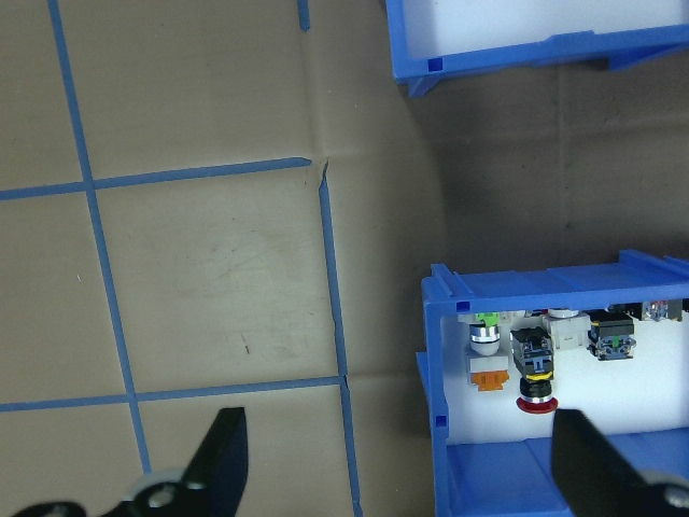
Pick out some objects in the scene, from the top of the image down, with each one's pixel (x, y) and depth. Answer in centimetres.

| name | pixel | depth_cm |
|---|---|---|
| blue plastic bin | [419, 67] | 35.0 |
| blue plastic bin | [507, 478] | 46.3 |

